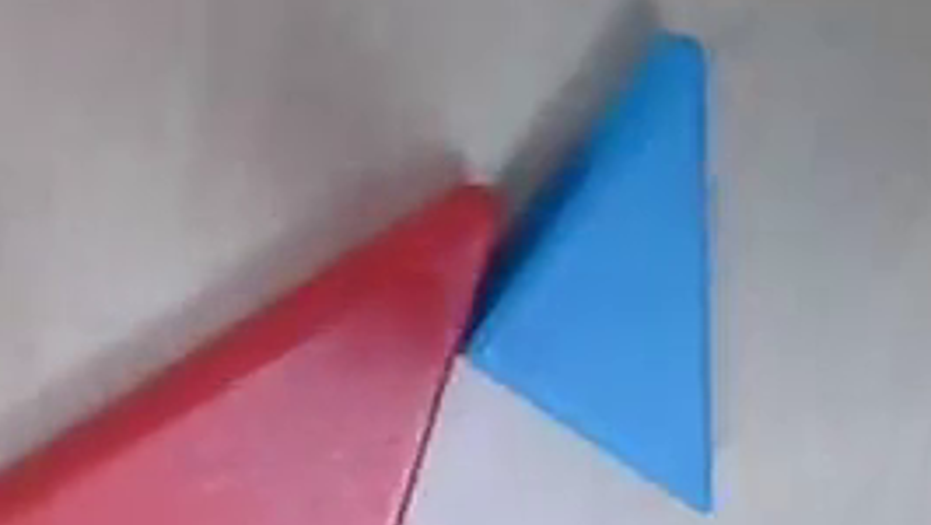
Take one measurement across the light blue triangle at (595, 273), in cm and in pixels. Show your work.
True size ≈ 2.1 cm
Edge pixels: (491, 273), (705, 273)
Size in pixels = 705 − 491 = 214 px
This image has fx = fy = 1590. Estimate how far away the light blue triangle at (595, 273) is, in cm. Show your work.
Depth = focal length × true size ÷ size in pixels = 1590 × 2.1 ÷ 214 = 15.6 cm
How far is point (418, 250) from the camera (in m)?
0.148
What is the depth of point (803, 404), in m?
0.168
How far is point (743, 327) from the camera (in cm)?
16.3
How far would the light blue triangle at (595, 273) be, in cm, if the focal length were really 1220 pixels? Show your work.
Depth = focal length × true size ÷ size in pixels = 1220 × 2.1 ÷ 214 = 12.0 cm
